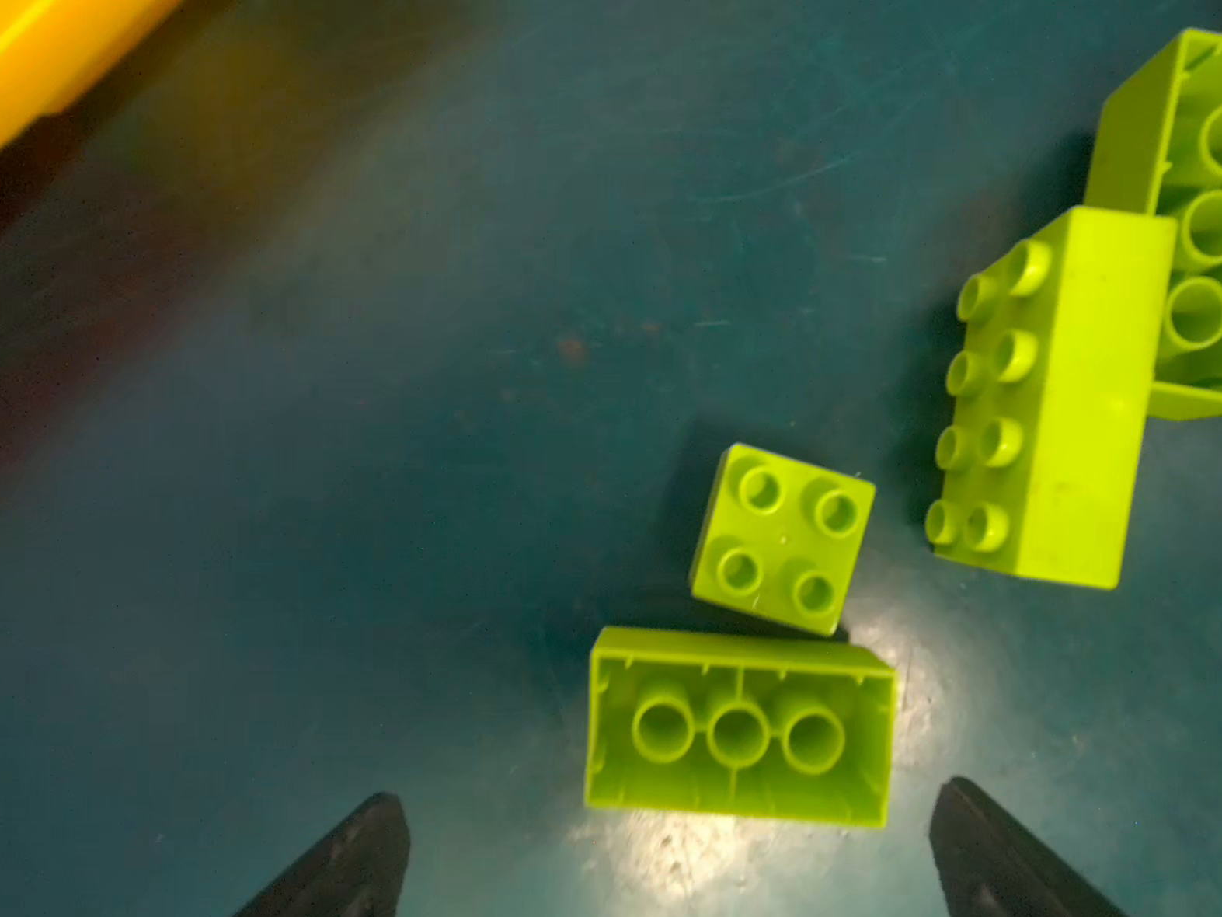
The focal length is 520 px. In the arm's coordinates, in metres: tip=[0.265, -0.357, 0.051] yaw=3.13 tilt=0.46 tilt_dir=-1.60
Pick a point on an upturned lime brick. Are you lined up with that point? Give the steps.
Upturned lime brick: at (740, 732)
Where the gripper would land: (665, 739)
Gap right in the picture ~ 0.017 m
Gap up in the picture ~ -0.001 m
Picture right, in the arm's axes = (cos(yaw), sin(yaw)) = (cos(3.13), sin(3.13)) = (-1.000, 0.012)
Picture up, in the arm's axes = (-sin(yaw), cos(yaw)) = (-0.012, -1.000)
Move = gap right * picture right + gap up * picture up = 0.017 * (-1.000, 0.012) + (-0.001) * (-0.012, -1.000) = (-0.017, 0.001) m
Target = tip + move = (0.265, -0.357) + (-0.017, 0.001) = (0.248, -0.356) m
Distance to move = sqrt((-0.017)**2 + 0.001**2) = 0.017 m
Lined up (within 0.02 m)? 0.017 < 0.02, so yes
